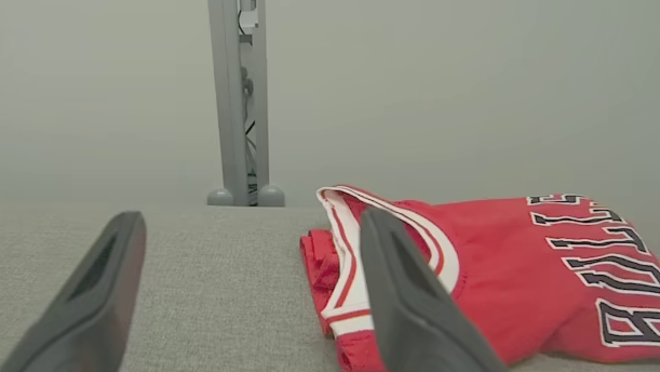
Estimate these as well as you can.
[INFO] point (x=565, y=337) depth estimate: 298 mm
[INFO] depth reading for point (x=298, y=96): 691 mm
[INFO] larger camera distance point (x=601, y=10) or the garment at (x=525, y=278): point (x=601, y=10)
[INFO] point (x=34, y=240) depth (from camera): 377 mm
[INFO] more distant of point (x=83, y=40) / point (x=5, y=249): point (x=83, y=40)
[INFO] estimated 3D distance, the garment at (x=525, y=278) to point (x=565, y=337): 35 mm
